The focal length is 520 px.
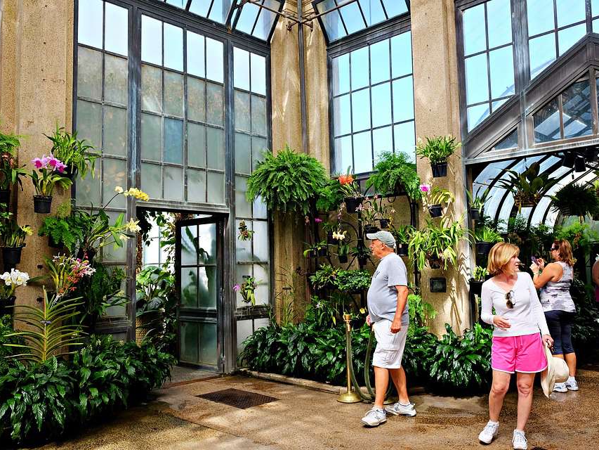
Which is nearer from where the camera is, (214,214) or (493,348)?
(493,348)

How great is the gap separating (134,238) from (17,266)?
1.26 m

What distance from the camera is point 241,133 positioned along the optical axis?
7109 mm

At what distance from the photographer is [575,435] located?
3.87 meters

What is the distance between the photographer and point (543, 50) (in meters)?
5.77

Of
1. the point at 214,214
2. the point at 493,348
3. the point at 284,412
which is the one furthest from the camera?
the point at 214,214

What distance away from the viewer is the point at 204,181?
6.65 m

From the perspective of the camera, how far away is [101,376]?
4.49 meters

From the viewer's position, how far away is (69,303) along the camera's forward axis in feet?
16.8

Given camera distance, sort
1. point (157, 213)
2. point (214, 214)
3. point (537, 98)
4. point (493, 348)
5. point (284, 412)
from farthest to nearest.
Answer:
point (157, 213)
point (214, 214)
point (537, 98)
point (284, 412)
point (493, 348)

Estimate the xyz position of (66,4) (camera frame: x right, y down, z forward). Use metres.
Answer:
(-2.47, -2.33, 5.50)

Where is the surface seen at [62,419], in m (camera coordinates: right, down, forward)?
(-1.82, 1.49, 3.99)

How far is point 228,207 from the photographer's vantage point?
6848mm

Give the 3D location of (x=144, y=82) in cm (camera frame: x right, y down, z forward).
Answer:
(-185, -170, 619)

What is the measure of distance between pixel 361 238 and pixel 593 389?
121 inches

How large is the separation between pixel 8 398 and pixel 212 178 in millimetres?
3541

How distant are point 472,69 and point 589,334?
12.3 ft

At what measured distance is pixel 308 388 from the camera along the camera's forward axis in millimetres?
5812

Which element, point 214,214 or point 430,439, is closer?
point 430,439

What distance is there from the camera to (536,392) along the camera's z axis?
509 cm

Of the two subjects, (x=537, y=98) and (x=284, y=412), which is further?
(x=537, y=98)

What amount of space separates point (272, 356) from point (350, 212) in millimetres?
2055

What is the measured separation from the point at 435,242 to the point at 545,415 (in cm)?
225
